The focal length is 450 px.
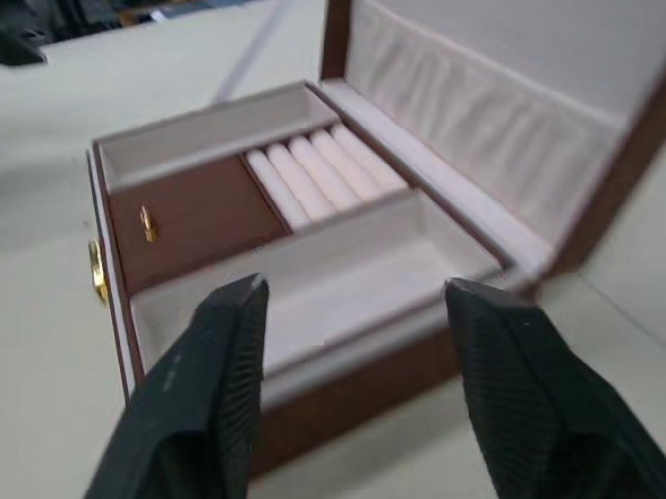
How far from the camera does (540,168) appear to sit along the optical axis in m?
0.206

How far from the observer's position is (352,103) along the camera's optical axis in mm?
299

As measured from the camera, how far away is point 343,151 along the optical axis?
25.1 centimetres

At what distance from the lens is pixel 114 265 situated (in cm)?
19.3

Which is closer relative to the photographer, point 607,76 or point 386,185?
point 607,76

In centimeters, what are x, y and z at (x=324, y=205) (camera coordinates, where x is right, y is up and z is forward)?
(-0.4, 2.1, 21.7)

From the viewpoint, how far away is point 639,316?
0.230 meters

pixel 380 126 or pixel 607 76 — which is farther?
pixel 380 126

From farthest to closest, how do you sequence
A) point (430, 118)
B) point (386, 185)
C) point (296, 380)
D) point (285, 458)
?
point (430, 118)
point (386, 185)
point (285, 458)
point (296, 380)

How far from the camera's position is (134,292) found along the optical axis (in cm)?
17.9

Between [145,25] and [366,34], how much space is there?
459mm

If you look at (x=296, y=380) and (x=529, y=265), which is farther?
(x=529, y=265)

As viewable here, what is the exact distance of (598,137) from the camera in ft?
0.590

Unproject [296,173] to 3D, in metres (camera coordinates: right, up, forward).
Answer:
(-0.020, 0.040, 0.237)

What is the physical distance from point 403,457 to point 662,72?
171 mm

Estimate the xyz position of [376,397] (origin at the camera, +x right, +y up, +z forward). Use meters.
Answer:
(0.018, -0.061, 0.181)

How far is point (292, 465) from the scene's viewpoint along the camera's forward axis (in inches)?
7.36

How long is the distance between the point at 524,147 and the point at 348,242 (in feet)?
0.314

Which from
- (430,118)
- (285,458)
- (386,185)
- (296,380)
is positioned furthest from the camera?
(430,118)

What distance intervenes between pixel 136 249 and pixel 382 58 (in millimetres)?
200

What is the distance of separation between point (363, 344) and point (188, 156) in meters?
0.203

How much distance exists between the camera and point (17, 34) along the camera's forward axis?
0.292 metres

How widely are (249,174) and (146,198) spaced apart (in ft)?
0.177
